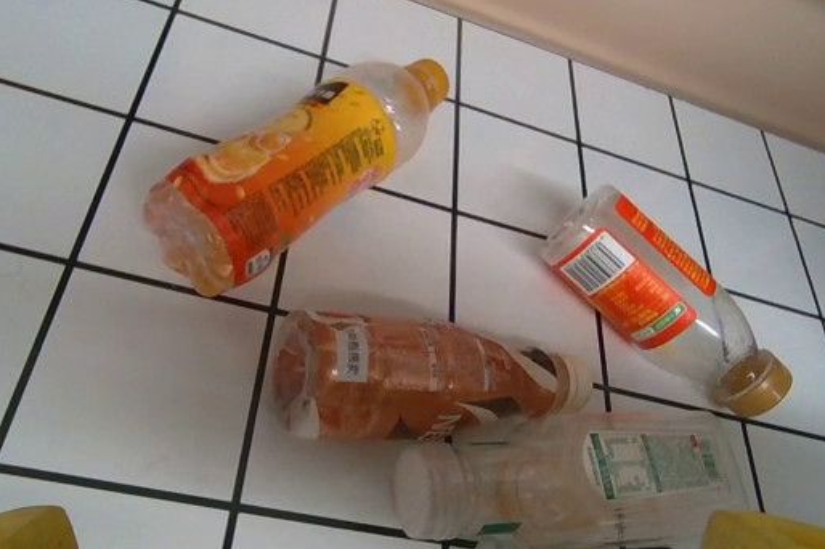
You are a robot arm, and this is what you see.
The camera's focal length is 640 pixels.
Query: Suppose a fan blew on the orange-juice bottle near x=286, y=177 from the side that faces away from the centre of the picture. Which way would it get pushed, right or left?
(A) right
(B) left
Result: (A)
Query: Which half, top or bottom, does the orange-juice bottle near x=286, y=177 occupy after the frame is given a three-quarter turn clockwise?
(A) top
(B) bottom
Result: (B)
